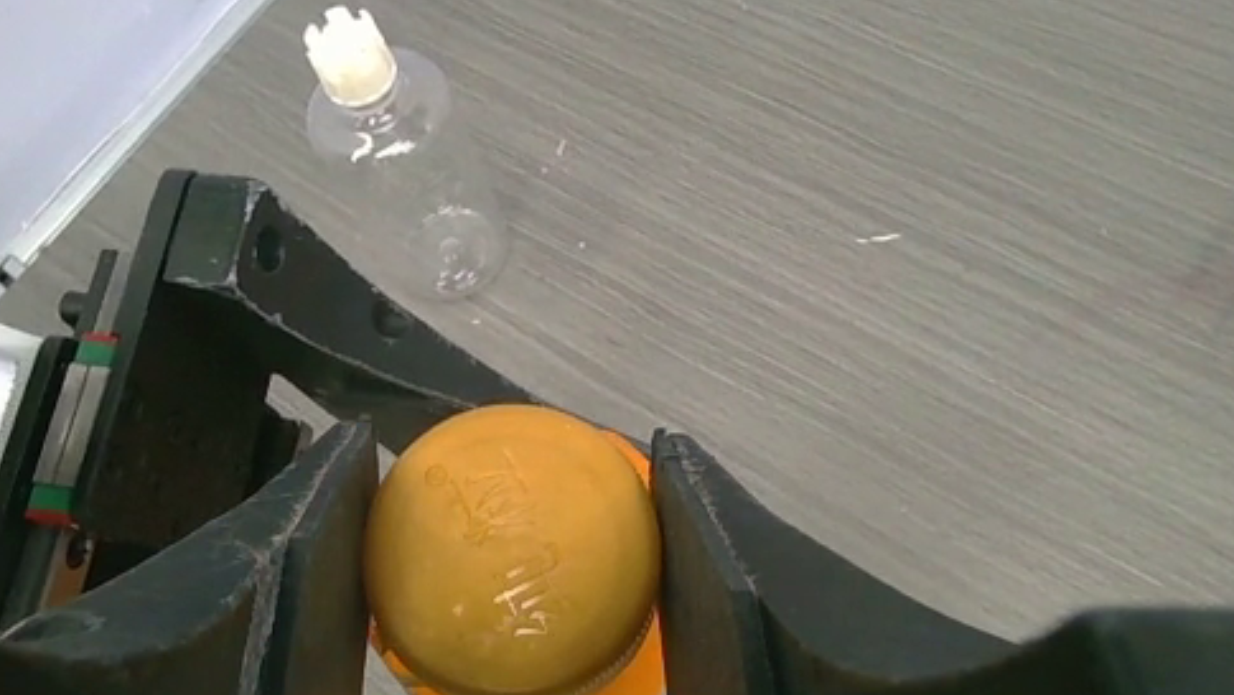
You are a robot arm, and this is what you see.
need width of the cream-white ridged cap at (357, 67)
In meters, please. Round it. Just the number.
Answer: 0.03
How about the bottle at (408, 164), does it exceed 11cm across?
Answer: no
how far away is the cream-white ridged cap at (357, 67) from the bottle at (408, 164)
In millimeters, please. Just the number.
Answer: 56
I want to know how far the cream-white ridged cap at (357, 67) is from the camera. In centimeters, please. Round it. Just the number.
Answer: 41
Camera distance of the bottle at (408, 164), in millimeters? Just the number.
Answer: 449
